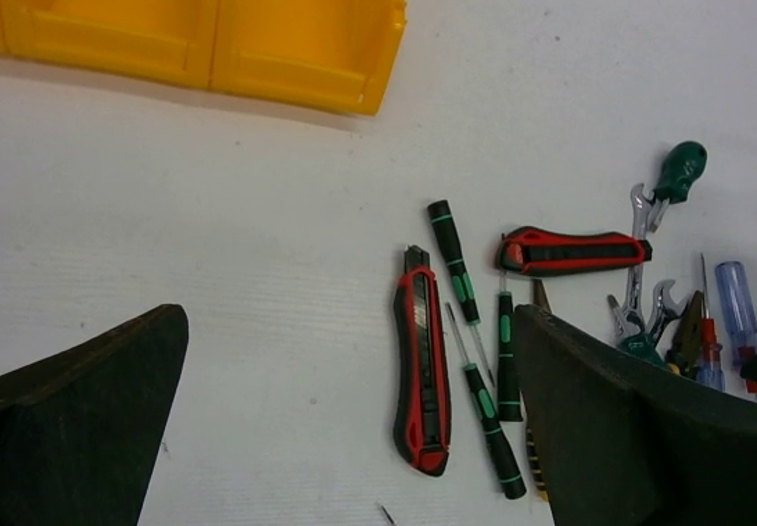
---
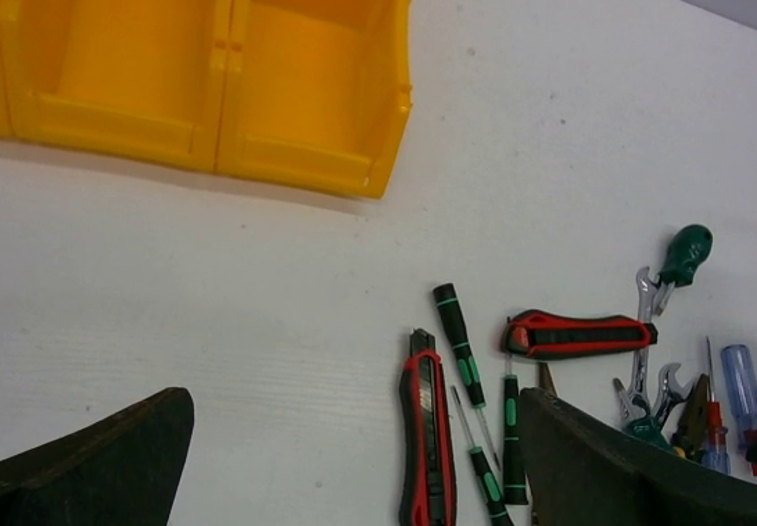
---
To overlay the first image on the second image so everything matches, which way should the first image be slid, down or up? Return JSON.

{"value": "down"}

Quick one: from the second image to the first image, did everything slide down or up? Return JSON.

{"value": "up"}

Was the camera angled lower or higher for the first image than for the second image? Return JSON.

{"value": "lower"}

